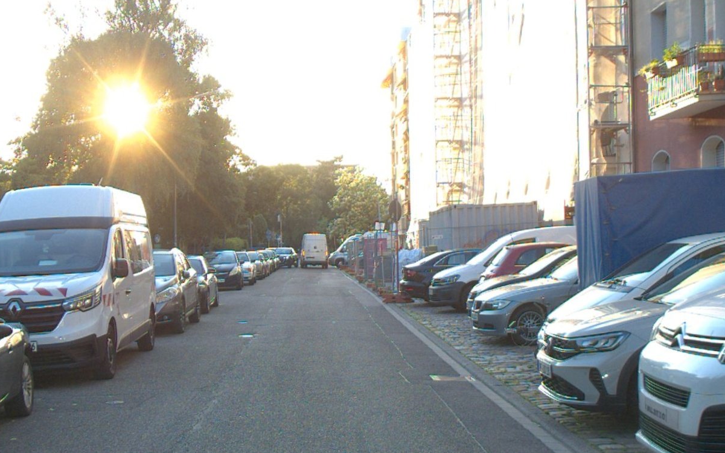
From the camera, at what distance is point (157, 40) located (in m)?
43.6

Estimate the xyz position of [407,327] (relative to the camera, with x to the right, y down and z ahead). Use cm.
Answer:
(92, 199, 2022)

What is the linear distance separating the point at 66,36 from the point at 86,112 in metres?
5.51

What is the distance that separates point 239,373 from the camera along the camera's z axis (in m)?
12.4

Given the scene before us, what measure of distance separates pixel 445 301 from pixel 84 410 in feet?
46.0

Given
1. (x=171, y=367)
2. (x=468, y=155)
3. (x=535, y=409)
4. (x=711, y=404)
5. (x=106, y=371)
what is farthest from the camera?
(x=468, y=155)

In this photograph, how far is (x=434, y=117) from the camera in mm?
48716

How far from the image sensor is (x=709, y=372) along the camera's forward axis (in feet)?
18.8

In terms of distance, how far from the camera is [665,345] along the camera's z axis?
21.5 feet

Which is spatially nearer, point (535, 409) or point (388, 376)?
point (535, 409)

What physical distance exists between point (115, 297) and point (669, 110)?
14.7 meters

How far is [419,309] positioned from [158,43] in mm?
23435

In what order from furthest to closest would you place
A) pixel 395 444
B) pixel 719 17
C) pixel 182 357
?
pixel 719 17 → pixel 182 357 → pixel 395 444

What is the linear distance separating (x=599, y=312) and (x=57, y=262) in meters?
7.81

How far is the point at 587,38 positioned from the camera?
26.7m

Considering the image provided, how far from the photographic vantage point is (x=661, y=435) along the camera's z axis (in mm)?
6370

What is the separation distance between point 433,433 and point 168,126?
124 feet

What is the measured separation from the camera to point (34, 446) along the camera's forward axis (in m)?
7.67

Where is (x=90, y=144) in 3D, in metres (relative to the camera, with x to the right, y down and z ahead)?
(-13.51, -3.91, 48.08)

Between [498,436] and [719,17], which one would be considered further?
[719,17]

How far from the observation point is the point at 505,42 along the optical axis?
37.5 metres

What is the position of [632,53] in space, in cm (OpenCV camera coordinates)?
(740, -453, 2717)

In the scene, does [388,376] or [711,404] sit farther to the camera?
[388,376]
